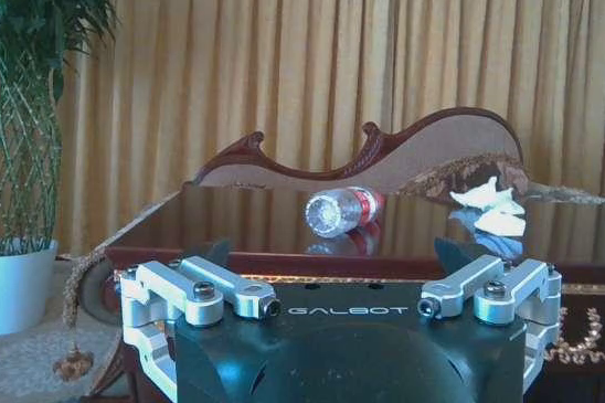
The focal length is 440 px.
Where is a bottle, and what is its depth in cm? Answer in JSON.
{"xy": [336, 211], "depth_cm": 57.4}
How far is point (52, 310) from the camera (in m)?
2.041
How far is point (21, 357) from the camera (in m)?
1.682
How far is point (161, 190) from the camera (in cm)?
262.2
